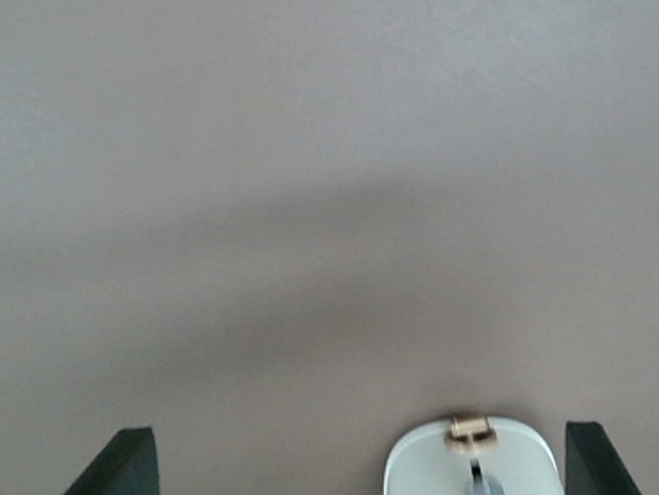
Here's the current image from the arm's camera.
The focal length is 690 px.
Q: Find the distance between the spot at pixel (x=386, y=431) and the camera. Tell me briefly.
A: It's roughly 576 millimeters from the lens.
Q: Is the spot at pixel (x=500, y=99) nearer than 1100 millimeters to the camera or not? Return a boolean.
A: true
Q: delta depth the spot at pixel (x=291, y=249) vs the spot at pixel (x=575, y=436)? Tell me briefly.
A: The spot at pixel (x=291, y=249) is 409 millimeters farther back.
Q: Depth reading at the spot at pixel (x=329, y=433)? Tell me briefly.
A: 583 millimeters, roughly.
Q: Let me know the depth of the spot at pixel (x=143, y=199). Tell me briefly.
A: 558 millimeters or so.
